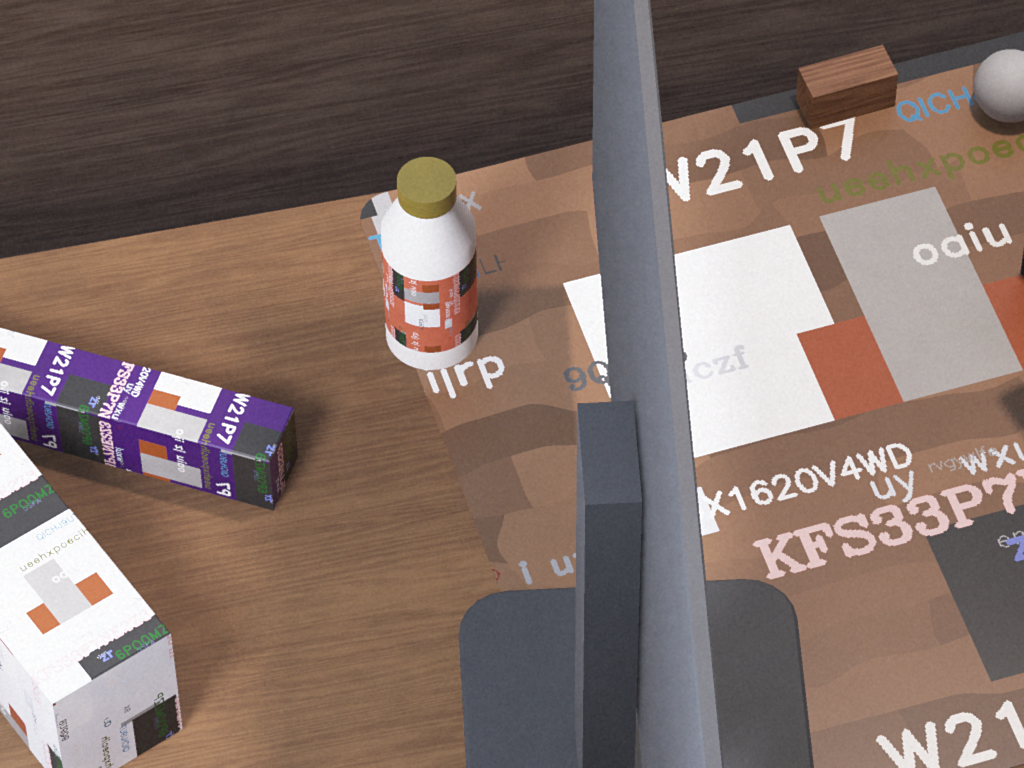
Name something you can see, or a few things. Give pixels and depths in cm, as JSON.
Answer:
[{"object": "bottle", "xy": [429, 268], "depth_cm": 232.1}]

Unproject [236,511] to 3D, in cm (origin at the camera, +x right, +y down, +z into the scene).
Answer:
(-14.1, 6.5, 233.9)

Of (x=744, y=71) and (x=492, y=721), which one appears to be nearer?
(x=492, y=721)

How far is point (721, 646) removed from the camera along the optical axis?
2276 millimetres

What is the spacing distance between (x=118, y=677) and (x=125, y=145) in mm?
757

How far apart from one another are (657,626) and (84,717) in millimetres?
364

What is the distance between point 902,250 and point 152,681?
0.493 m

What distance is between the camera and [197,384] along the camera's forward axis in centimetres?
233.2

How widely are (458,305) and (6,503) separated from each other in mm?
269

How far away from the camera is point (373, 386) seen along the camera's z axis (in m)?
2.386

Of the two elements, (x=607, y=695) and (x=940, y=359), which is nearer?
(x=607, y=695)

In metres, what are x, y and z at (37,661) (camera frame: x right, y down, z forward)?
(-0.227, 0.133, 2.181)

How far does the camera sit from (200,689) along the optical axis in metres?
2.276

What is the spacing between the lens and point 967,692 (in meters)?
2.271

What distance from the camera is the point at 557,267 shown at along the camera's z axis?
2430 mm

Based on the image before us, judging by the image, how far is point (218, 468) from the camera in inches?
91.50

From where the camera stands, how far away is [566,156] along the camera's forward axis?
247.5 cm
